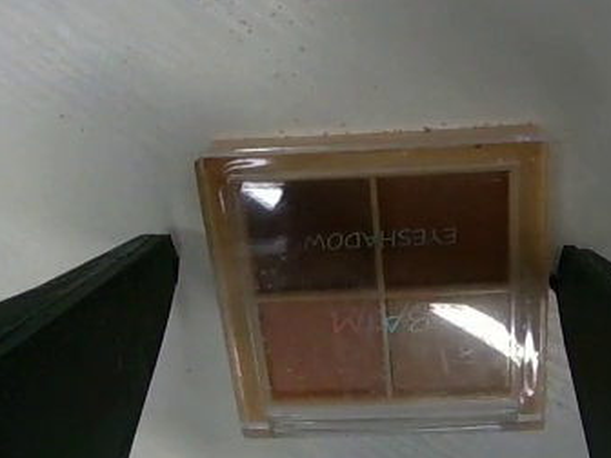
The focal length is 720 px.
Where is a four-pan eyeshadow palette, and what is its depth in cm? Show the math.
Pixel: (382, 258)
Edges: (218, 286), (545, 276)
Size in the image = √((545 - 218)² + (286 - 276)²) = 327 px
Actual size ≈ 6.8 cm
Distance from the camera = focal length × actual size / size in the image = 720 × 6.8 / 327 = 15.0 cm
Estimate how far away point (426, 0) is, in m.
0.13
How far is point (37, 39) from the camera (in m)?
0.14
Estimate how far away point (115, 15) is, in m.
0.14
